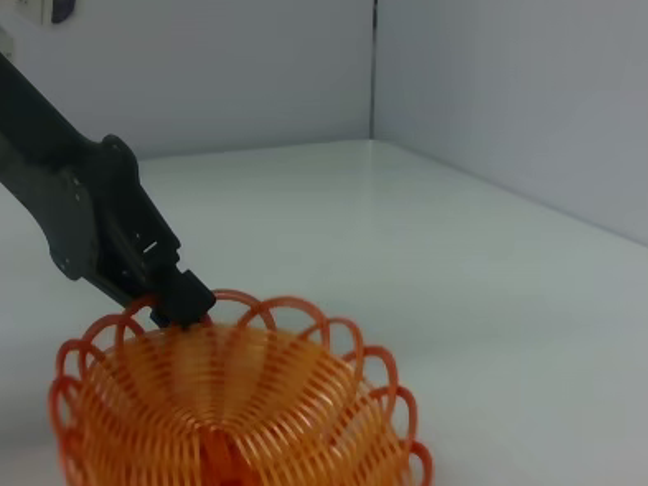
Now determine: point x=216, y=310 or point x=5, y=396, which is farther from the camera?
point x=216, y=310
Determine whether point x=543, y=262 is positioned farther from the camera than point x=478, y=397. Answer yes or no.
yes
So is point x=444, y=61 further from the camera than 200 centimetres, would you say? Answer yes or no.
no
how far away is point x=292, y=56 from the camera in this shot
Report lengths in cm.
91.3 centimetres
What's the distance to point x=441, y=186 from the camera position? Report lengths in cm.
79.9 centimetres
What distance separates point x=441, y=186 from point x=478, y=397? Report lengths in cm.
36.5 centimetres
